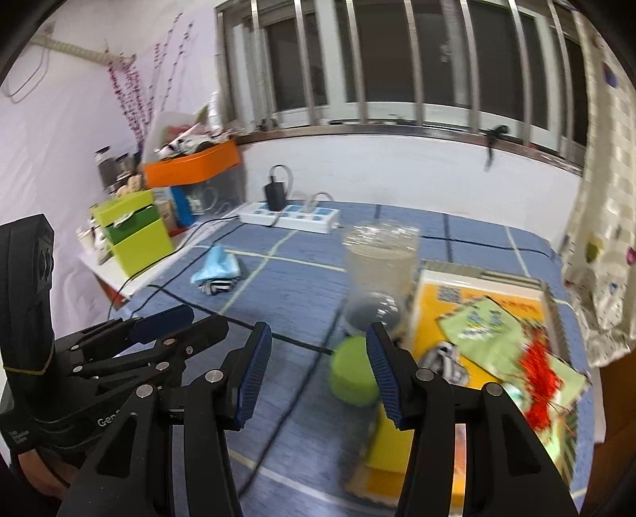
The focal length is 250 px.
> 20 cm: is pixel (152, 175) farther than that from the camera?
yep
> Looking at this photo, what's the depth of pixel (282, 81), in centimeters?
Somewhere near 63.8 cm.
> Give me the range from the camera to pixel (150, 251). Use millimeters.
Looks like 491 mm.
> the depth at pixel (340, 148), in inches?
Roughly 22.6 in.
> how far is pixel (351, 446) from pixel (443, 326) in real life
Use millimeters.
About 179 mm.
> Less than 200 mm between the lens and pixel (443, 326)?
nope
